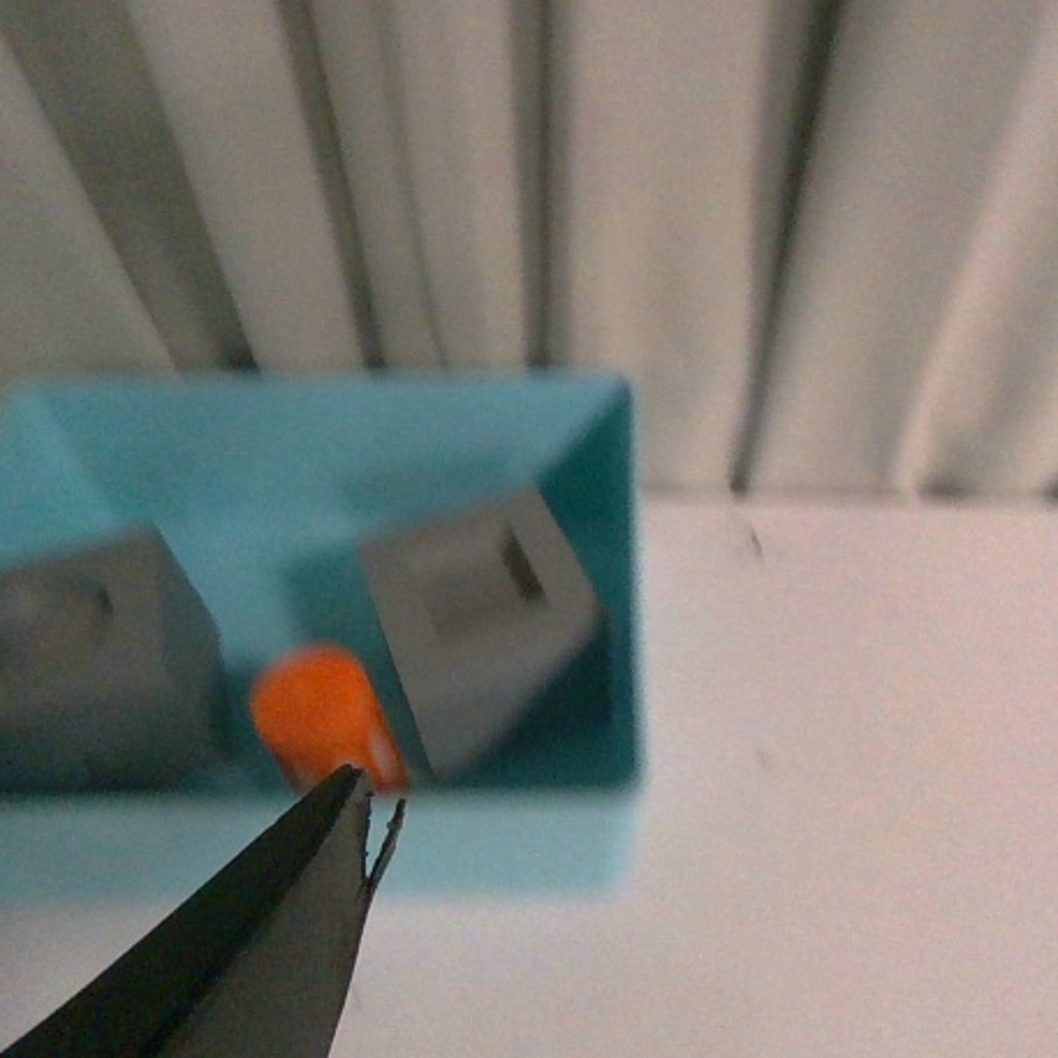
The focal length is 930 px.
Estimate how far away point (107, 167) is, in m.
0.415
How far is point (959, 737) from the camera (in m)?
0.453
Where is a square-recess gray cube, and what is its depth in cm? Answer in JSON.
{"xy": [72, 677], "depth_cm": 37.1}
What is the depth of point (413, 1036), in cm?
36.2
